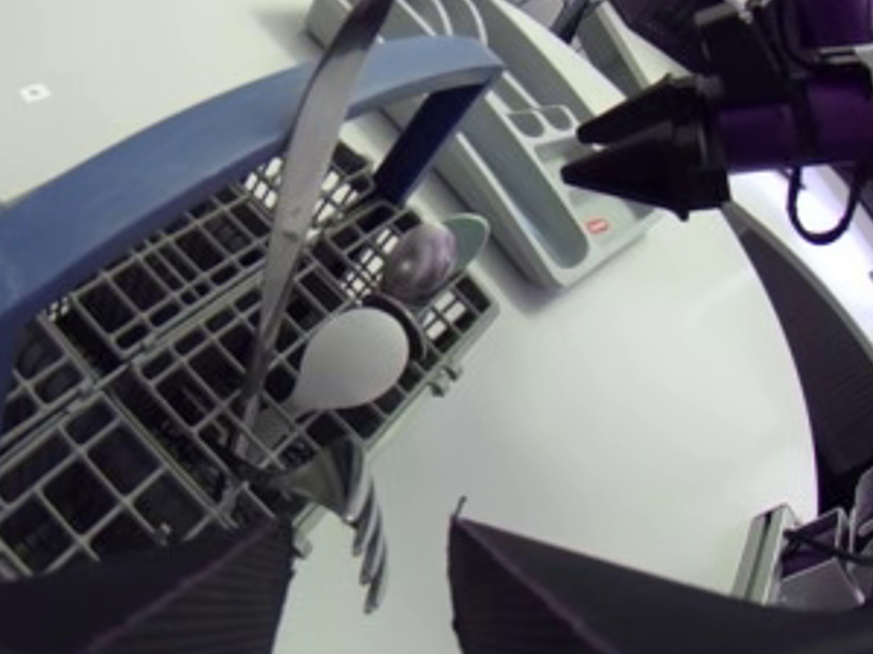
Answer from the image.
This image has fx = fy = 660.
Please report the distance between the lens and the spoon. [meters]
0.197 metres

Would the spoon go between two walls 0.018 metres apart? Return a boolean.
false

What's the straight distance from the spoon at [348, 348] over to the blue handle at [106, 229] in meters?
0.104 metres

